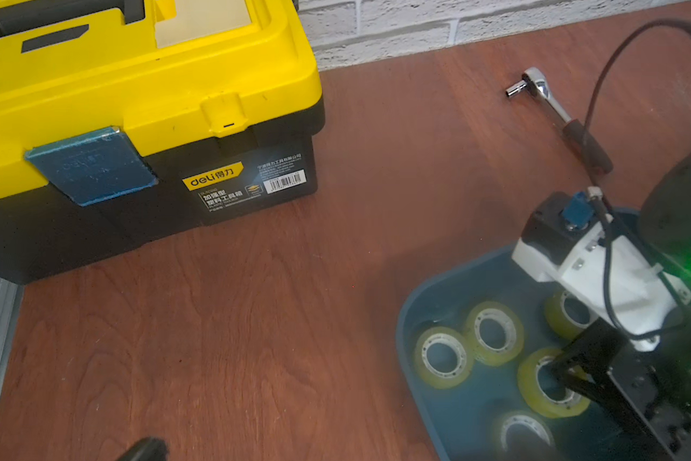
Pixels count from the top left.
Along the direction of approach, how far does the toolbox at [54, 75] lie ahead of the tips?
20.6 centimeters

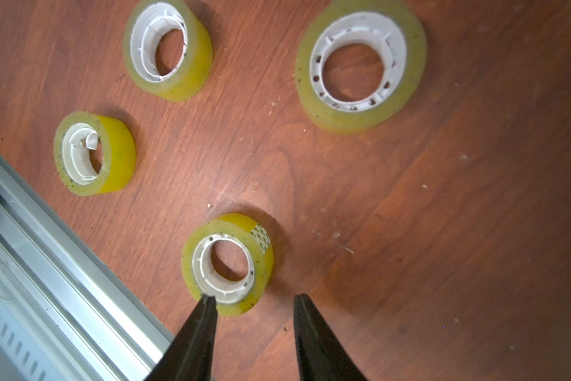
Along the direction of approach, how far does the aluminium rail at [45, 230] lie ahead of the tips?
7.4 centimeters

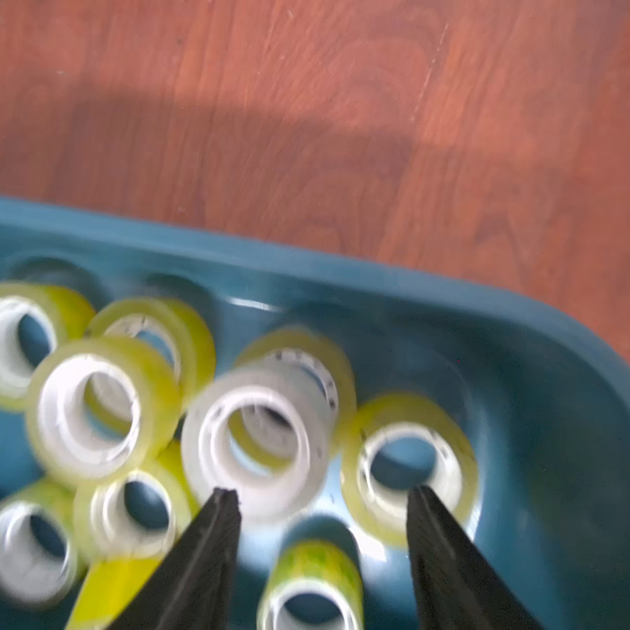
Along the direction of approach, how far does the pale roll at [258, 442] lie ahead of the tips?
3.1 centimeters

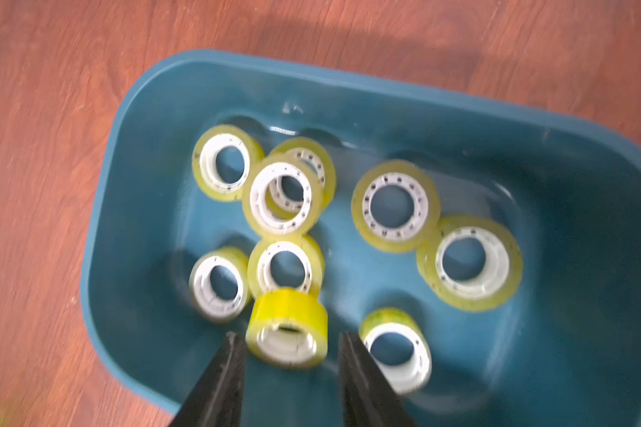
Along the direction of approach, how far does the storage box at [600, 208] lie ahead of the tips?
4.0 centimeters

